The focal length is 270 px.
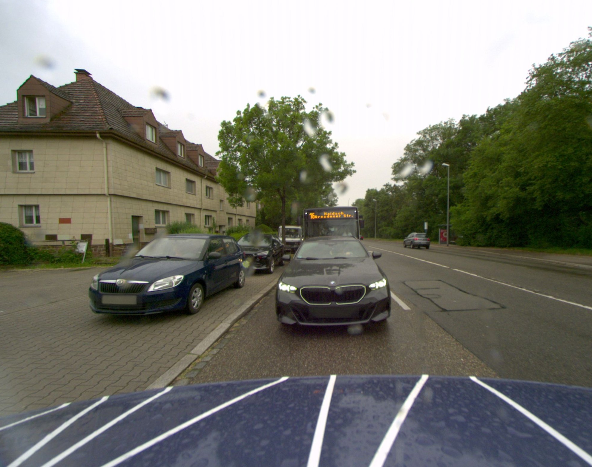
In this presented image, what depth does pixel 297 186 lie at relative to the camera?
15.7 m

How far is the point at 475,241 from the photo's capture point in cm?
2858

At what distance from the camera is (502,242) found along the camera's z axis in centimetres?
2475

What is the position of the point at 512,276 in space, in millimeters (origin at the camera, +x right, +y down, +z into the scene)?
(8226, 1626, 9163)

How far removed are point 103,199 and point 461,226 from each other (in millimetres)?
33929

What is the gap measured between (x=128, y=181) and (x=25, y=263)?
5533mm

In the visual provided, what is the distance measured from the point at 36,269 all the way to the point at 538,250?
1268 inches

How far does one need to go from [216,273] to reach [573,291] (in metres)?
9.42

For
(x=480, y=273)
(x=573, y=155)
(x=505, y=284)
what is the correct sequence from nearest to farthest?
(x=505, y=284) → (x=480, y=273) → (x=573, y=155)

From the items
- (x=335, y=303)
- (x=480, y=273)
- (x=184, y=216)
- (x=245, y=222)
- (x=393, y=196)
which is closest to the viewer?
(x=335, y=303)

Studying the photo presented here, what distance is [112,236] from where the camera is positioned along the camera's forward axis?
49.6 ft

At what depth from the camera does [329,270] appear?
17.6 ft

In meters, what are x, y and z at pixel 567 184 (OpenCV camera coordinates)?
(15.74, -2.88, 13.72)

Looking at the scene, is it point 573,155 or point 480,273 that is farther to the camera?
point 573,155

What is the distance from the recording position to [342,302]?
3714 millimetres

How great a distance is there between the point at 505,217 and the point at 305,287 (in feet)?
79.0

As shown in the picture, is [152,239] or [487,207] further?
[487,207]

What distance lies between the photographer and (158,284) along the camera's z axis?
4.75 metres

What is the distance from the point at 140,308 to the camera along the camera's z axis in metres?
4.51

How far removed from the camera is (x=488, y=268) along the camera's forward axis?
11.6 meters

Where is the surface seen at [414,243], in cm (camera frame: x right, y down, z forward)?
(1223, 108, 2635)

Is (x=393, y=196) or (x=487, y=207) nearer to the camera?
(x=487, y=207)

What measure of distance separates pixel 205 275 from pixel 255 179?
30.7 ft
